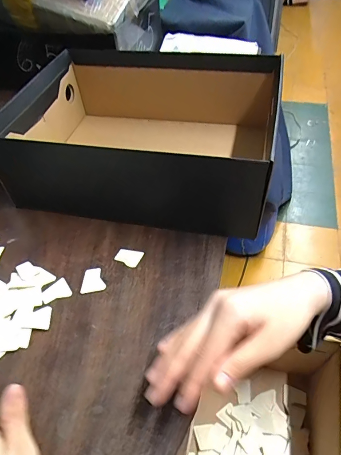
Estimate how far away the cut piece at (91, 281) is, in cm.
39.1
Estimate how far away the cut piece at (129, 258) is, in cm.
40.9
